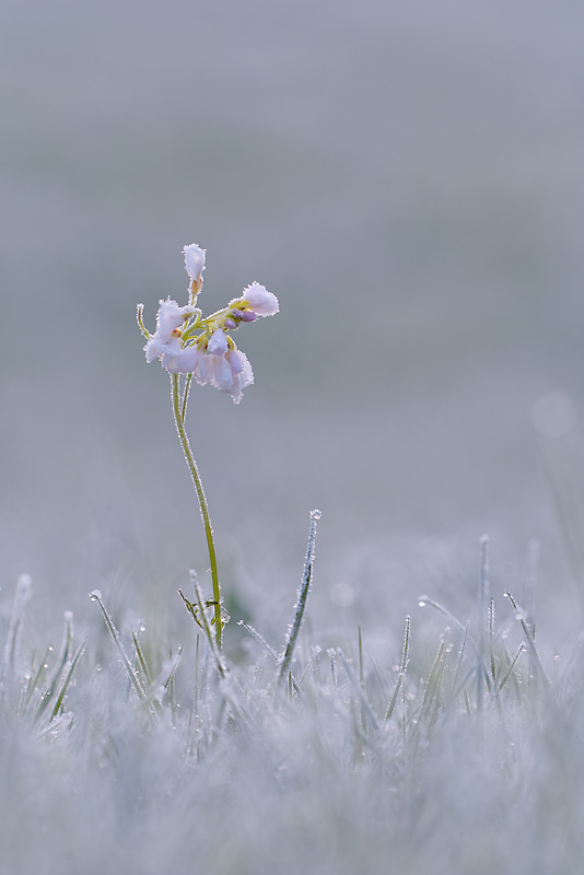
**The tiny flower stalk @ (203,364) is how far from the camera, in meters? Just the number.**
0.255

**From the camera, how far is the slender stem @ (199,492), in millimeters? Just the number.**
256

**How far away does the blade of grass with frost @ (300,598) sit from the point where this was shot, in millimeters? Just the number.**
241

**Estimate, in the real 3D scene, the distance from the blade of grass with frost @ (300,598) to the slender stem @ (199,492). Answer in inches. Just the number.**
1.3

